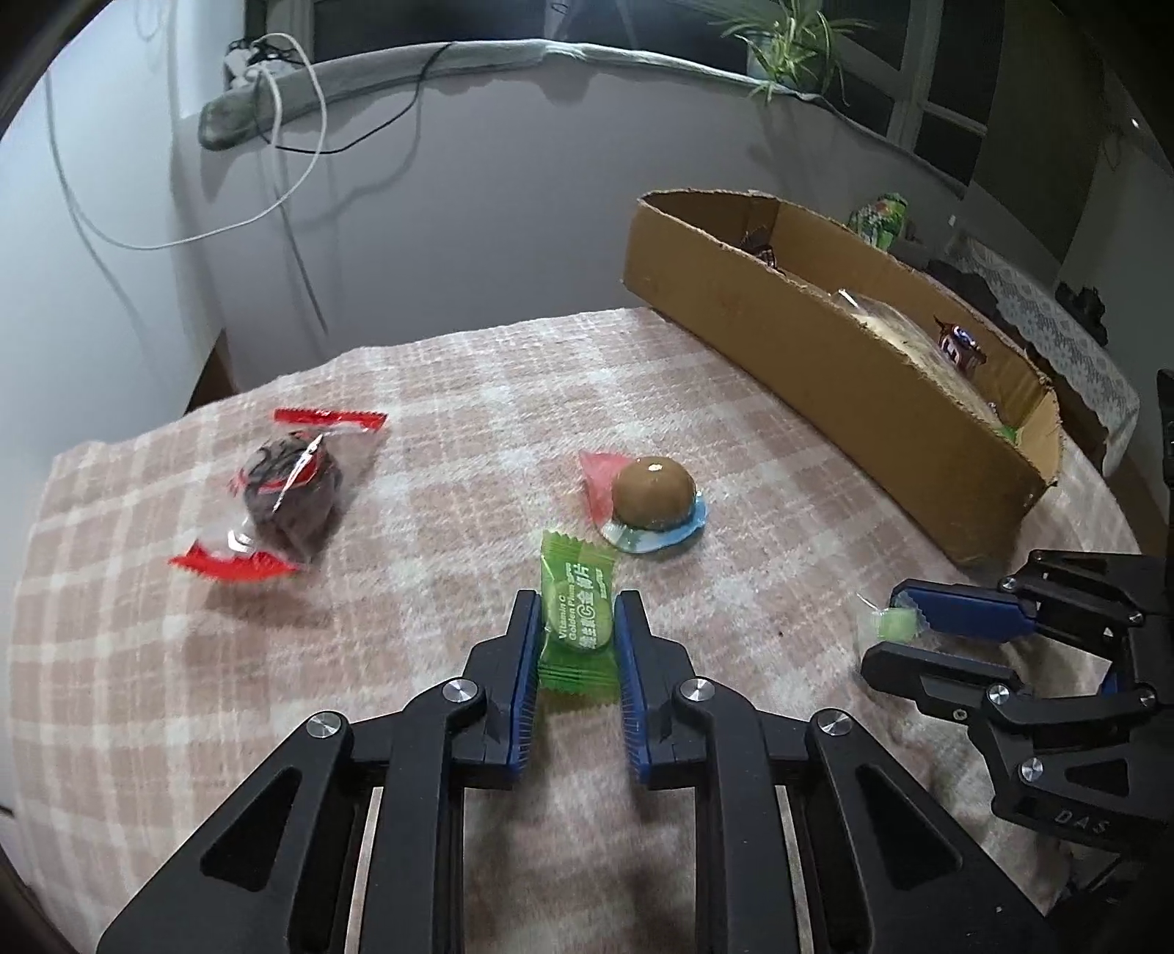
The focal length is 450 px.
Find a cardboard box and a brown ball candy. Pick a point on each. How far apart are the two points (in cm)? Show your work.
Cardboard box: at (955, 475), depth ≈ 13.2 cm
Brown ball candy: at (654, 492), depth ≈ 14.3 cm
Difference in the image plane ≈ 12.4 cm
Depth difference = 14.3 - 13.2 = 1.1 cm
Total distance = sqrt(difference in the image plane^2 + depth difference^2) = sqrt(12.4^2 + 1.1^2) = 12.4 cm
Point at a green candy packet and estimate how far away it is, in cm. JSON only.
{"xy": [577, 660], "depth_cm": 10.6}
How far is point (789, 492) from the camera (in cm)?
16.7
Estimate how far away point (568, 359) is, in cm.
20.7
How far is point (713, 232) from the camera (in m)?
0.270
